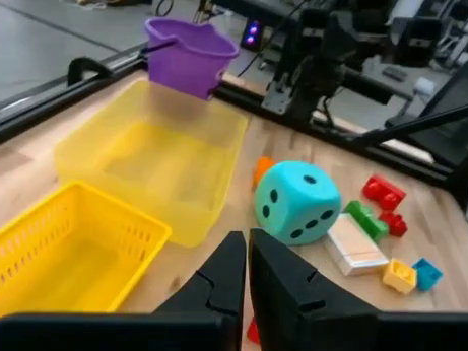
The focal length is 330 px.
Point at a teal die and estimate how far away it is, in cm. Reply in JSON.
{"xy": [297, 198], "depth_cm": 37.3}
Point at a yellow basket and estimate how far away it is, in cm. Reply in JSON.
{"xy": [65, 260], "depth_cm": 31.7}
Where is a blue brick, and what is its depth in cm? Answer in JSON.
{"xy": [428, 274], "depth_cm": 42.6}
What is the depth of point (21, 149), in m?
0.422
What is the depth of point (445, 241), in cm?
54.2
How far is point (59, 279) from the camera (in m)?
0.301
